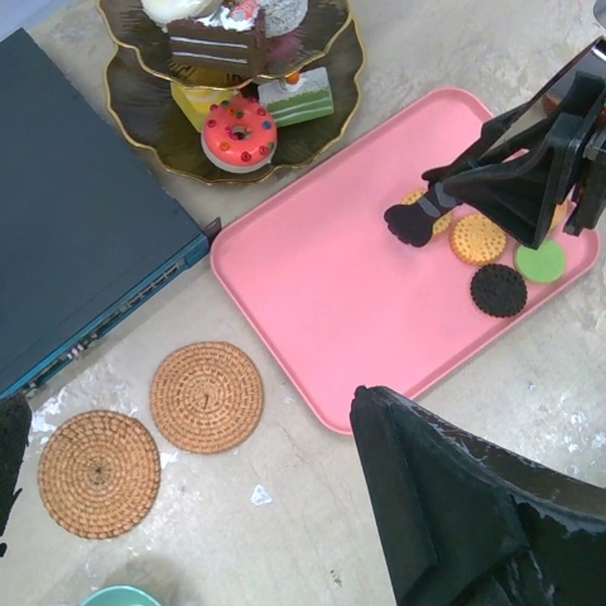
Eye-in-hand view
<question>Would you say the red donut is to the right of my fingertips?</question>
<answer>yes</answer>
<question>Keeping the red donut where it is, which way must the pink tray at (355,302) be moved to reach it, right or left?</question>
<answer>left</answer>
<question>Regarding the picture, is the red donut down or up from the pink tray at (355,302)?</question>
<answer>up</answer>
